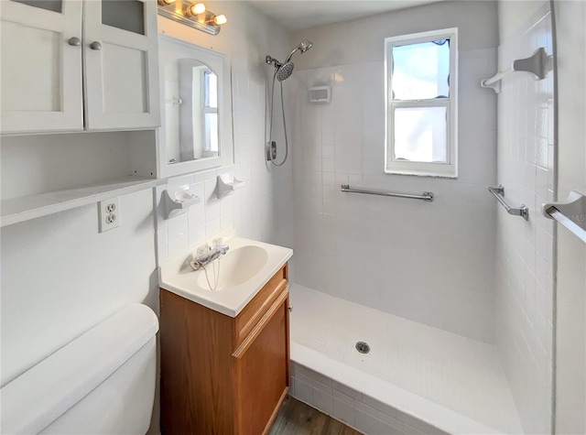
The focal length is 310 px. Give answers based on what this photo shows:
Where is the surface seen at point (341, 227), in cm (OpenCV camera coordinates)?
(39, 8, 257)

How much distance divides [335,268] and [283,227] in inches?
22.2

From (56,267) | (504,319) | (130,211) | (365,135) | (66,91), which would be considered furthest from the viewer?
(365,135)

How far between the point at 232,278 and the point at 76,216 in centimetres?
81

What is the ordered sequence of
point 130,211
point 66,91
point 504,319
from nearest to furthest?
point 66,91 < point 130,211 < point 504,319

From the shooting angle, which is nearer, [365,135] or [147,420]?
[147,420]

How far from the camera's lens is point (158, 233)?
1.39 metres

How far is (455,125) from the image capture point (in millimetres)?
2078

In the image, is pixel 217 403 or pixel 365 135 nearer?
pixel 217 403

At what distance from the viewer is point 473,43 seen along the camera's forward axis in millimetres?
1931

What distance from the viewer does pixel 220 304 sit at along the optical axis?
121 cm

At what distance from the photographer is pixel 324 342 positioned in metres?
2.16

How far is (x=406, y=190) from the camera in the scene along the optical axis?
227 centimetres

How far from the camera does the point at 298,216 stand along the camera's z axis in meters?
2.73

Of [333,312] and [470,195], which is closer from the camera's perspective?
[470,195]

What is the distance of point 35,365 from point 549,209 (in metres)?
1.59

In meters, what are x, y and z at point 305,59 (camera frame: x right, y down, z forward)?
(0.10, -1.24, 2.47)

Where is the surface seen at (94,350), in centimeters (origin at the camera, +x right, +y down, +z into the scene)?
(-65, 43, 103)

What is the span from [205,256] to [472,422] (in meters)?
1.48

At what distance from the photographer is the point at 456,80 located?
203 cm

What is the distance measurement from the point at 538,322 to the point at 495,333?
0.92 m

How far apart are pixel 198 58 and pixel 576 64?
4.94 ft

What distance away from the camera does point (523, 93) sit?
144 cm
